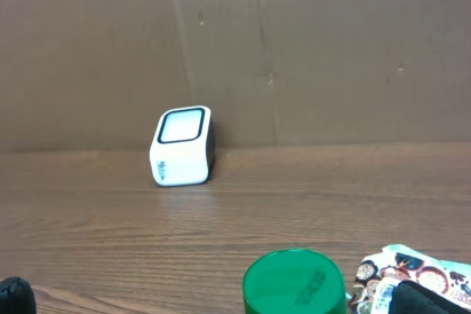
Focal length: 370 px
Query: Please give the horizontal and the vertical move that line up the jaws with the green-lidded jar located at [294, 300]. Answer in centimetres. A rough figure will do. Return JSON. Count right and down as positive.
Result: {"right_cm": 5, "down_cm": 10}
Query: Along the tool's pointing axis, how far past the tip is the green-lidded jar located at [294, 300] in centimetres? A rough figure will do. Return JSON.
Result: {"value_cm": 10}
